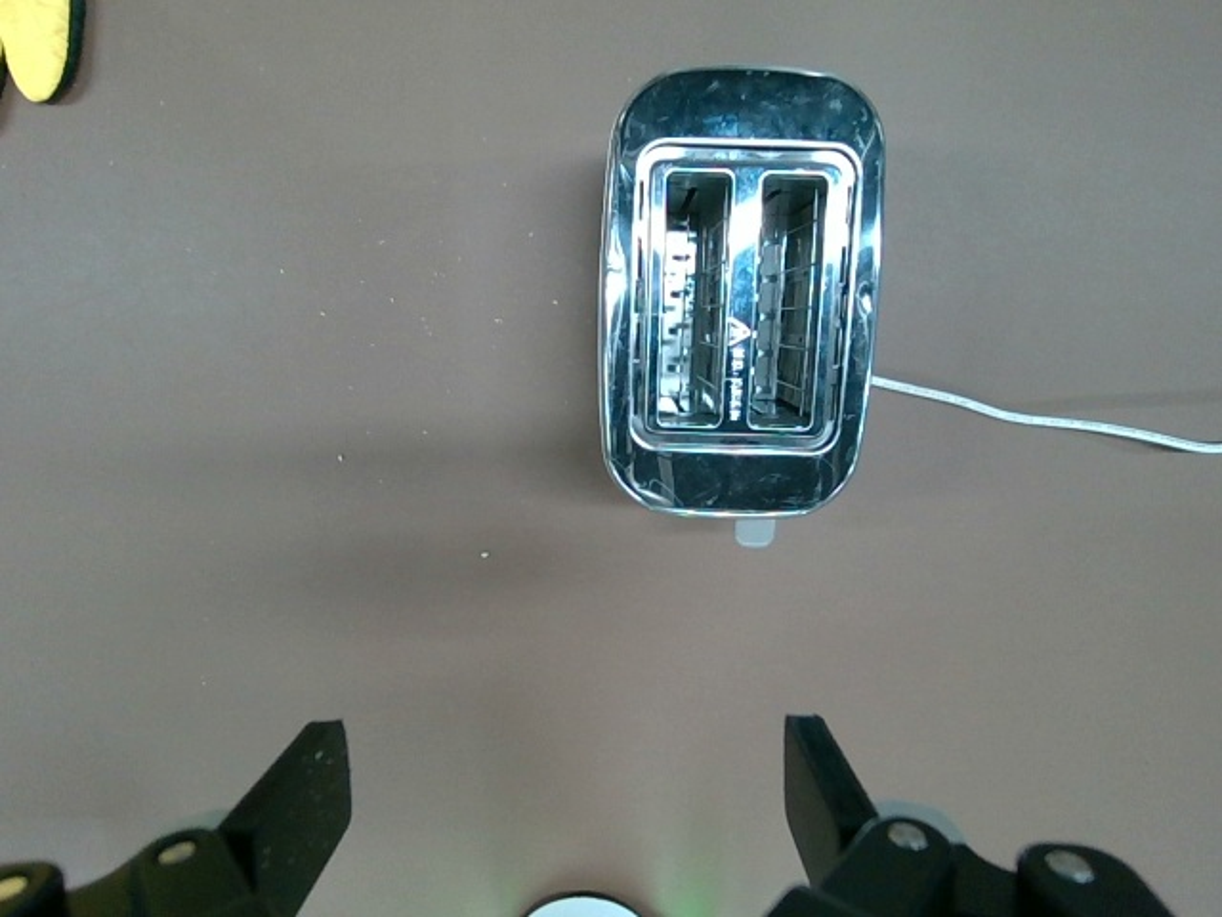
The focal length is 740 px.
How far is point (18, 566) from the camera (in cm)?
63.7
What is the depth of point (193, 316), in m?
0.59
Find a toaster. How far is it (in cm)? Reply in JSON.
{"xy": [745, 289], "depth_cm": 40.8}
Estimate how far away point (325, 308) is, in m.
0.59
